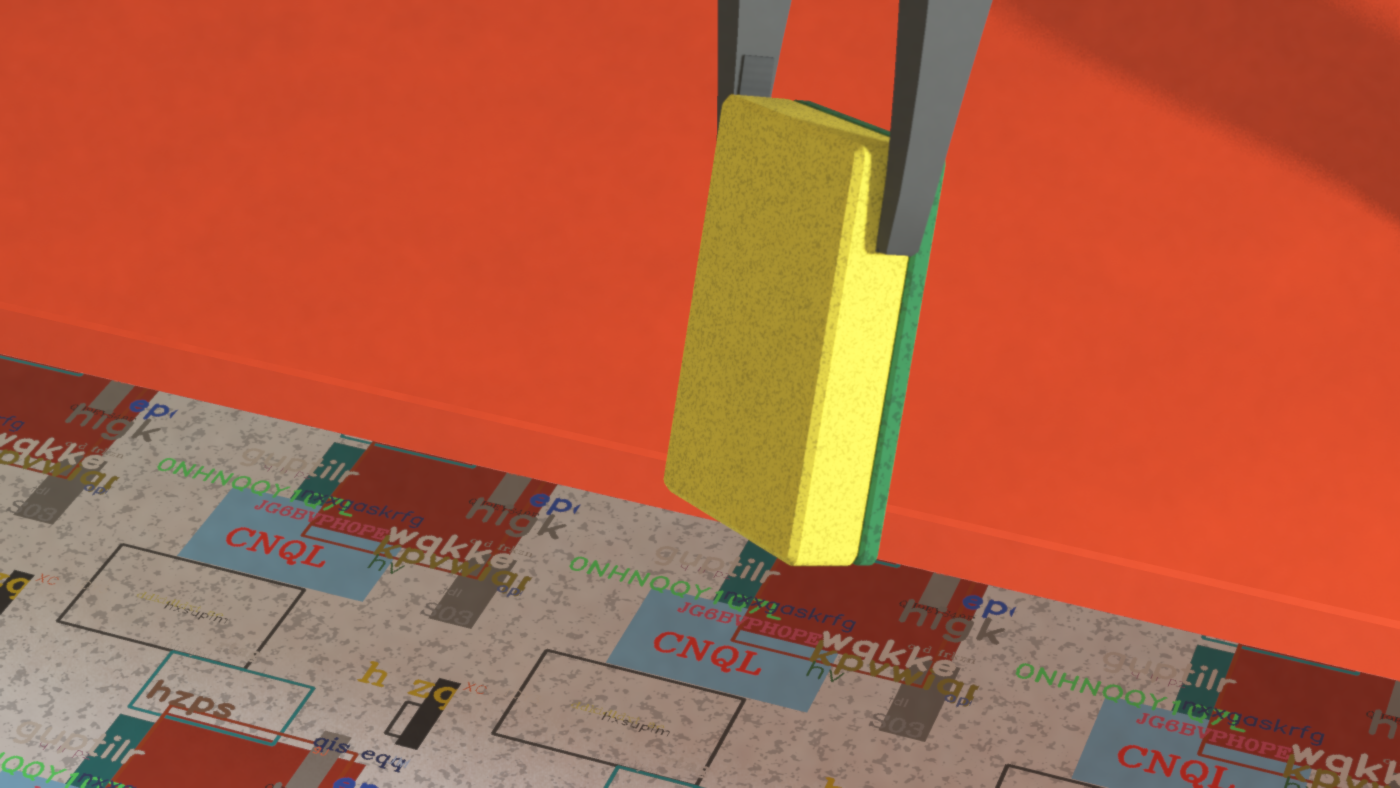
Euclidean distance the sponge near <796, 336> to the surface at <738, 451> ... 0.04 meters
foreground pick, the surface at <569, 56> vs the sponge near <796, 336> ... The sponge near <796, 336>
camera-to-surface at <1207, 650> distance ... 2.26 meters
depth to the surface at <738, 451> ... 0.89 meters
